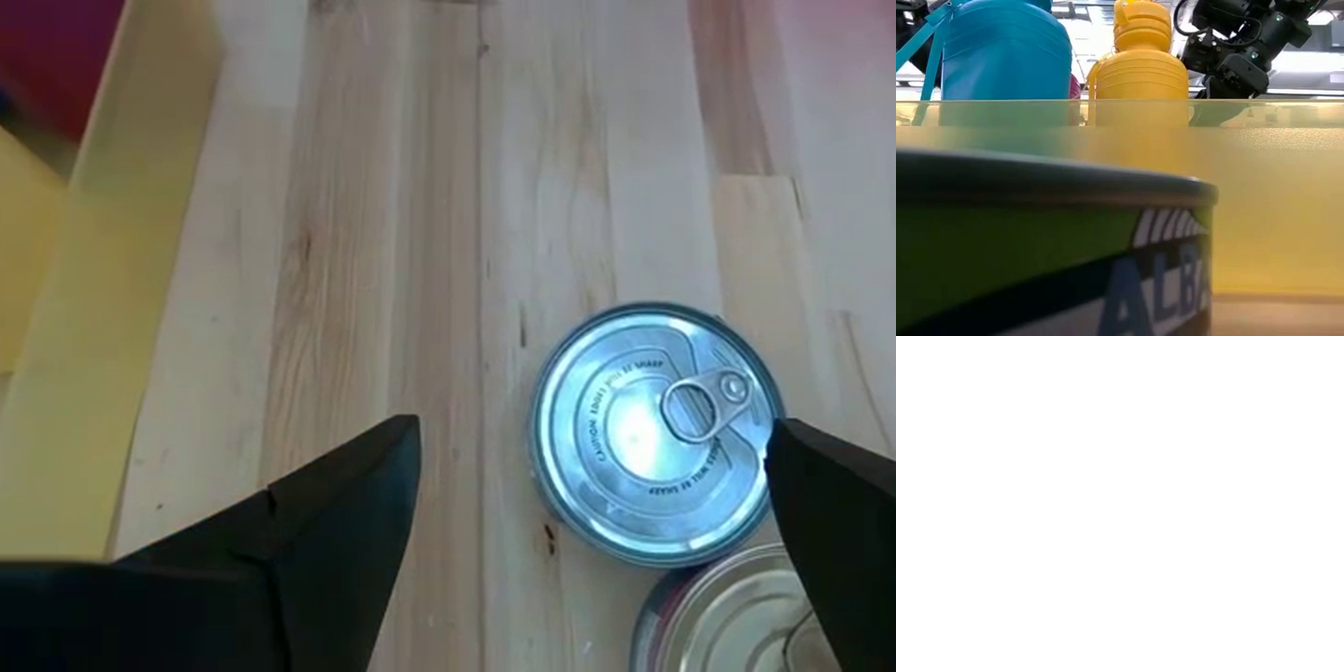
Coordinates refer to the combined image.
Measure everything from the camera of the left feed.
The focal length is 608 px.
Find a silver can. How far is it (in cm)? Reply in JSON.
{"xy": [658, 434], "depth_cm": 19.6}
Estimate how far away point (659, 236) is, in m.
0.25
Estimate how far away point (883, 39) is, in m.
0.29
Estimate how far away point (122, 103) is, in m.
0.18
